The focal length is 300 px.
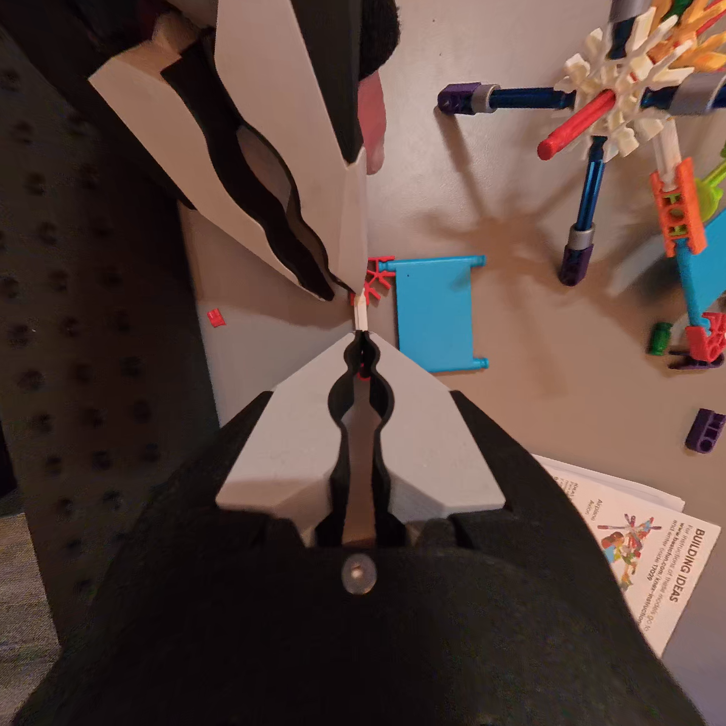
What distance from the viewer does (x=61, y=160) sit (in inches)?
5.37

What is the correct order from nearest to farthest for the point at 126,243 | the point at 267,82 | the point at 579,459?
the point at 267,82 < the point at 126,243 < the point at 579,459

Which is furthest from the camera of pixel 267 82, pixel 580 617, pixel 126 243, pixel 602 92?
pixel 126 243

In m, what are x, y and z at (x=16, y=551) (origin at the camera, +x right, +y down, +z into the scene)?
(-1.209, 0.659, 1.064)

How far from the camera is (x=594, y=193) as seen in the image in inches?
4.80

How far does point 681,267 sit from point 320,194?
0.513 ft

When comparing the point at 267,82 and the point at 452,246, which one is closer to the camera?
the point at 267,82

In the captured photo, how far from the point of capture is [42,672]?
3.648 ft

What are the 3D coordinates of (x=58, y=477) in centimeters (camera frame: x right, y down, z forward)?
(-14.9, 5.6, 14.9)

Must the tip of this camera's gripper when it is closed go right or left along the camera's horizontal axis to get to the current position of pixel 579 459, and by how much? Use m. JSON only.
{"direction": "right", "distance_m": 0.120}

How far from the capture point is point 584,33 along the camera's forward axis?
15.1cm

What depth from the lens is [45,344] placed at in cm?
14.3

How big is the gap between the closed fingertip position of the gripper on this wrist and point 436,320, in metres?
0.04

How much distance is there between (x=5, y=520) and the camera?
41.02 inches

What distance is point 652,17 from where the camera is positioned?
0.08 meters

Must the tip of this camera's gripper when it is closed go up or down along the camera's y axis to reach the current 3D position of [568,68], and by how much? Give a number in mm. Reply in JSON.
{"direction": "up", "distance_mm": 84}

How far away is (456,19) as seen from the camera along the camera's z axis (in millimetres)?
150

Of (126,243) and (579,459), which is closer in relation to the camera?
(126,243)

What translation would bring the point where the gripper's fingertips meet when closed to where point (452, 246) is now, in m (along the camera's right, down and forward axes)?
(0.047, -0.046, 0.008)

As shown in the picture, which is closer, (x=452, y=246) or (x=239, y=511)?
(x=239, y=511)

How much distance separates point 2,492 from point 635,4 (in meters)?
0.41

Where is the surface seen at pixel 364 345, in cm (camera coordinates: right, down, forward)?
(0.1, -0.7, 12.6)

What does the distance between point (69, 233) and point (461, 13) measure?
0.708 feet

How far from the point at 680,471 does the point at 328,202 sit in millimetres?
232

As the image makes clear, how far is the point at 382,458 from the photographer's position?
0.242ft

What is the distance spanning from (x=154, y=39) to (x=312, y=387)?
0.356 ft

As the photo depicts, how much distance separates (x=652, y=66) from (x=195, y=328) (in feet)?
0.66
